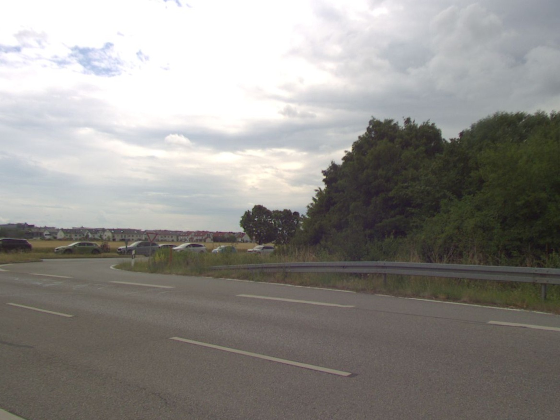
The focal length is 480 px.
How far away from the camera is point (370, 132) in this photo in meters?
32.2

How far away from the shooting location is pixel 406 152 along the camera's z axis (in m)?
25.9

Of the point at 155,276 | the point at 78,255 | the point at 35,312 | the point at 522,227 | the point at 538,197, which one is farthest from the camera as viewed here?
the point at 78,255

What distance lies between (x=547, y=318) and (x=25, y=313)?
9.76 m

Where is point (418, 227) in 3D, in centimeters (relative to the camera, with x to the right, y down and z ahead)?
(603, 74, 2078)

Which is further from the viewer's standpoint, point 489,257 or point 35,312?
point 489,257

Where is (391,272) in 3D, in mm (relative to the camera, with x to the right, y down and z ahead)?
(2909, 1581, 12351)

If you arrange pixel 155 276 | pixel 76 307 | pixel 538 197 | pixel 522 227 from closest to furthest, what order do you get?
pixel 76 307
pixel 538 197
pixel 522 227
pixel 155 276

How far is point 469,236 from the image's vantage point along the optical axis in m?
15.8

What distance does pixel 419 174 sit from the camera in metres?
25.0

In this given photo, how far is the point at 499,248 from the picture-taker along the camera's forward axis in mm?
15386

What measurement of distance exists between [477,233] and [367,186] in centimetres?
1101

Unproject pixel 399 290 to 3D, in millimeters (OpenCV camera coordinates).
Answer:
(2985, 1952, 11848)

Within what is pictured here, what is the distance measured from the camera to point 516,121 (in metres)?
28.3

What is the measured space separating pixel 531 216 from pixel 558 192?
3.62 feet

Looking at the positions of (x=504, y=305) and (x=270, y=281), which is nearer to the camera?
(x=504, y=305)

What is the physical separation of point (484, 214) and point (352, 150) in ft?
52.7

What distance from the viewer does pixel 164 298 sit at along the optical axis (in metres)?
11.3

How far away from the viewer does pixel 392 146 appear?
27.9 meters

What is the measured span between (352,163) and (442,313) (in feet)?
61.2

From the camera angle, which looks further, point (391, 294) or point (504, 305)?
point (391, 294)

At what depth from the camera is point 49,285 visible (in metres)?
15.4

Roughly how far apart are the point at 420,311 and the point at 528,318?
184 cm
